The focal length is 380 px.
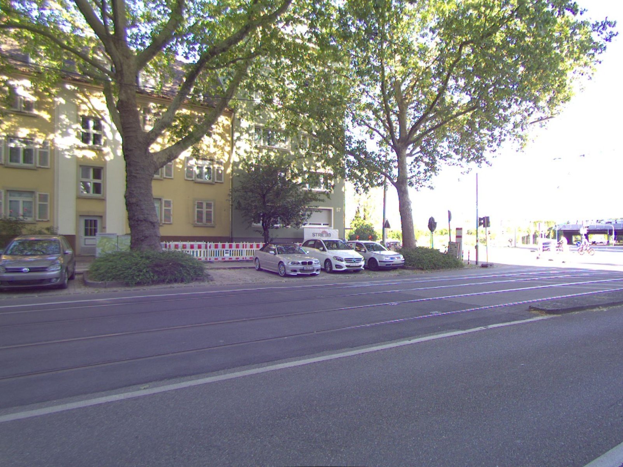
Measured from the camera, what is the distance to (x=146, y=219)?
14329mm

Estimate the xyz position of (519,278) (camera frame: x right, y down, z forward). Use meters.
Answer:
(7.49, 1.54, 13.48)

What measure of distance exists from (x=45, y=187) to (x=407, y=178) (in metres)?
22.2

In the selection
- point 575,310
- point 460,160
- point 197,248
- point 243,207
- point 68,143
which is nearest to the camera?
point 575,310

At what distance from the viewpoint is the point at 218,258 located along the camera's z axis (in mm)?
21904

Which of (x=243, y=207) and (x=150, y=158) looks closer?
(x=150, y=158)

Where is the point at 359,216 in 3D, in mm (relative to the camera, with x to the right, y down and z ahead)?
(8445, -2815, 66961)

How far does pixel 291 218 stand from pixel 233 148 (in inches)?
238

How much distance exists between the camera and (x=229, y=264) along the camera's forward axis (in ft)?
62.5

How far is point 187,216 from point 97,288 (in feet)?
50.4

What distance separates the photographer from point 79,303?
8.38 meters

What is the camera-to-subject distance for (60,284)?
1189 cm

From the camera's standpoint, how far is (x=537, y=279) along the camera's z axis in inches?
512

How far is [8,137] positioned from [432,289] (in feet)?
80.1

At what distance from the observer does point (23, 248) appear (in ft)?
42.0

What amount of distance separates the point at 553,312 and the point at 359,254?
36.3 feet

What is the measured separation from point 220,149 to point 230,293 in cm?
2011

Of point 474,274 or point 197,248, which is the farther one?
point 197,248

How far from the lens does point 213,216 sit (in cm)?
2773

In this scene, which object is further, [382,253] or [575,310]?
[382,253]

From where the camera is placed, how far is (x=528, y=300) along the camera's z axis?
8.01 meters

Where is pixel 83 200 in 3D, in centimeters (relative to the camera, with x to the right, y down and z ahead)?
(-1363, -189, 2357)

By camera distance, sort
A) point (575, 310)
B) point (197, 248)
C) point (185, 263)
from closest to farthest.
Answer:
point (575, 310)
point (185, 263)
point (197, 248)
